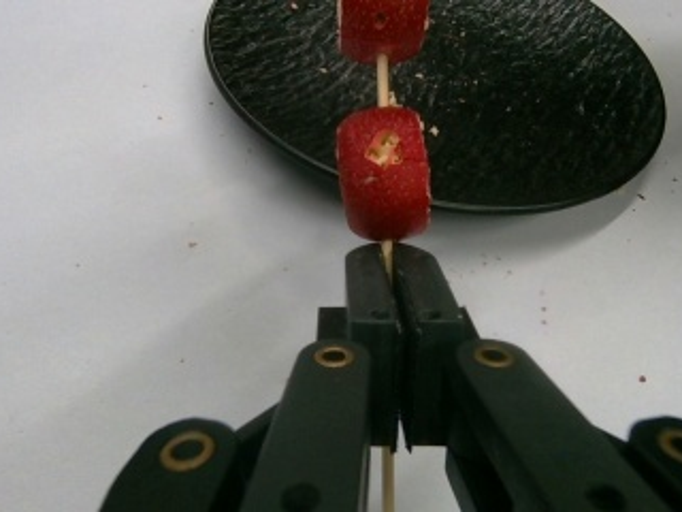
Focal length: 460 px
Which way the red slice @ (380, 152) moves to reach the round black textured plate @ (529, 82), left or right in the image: right.
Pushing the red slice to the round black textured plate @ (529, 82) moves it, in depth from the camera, farther
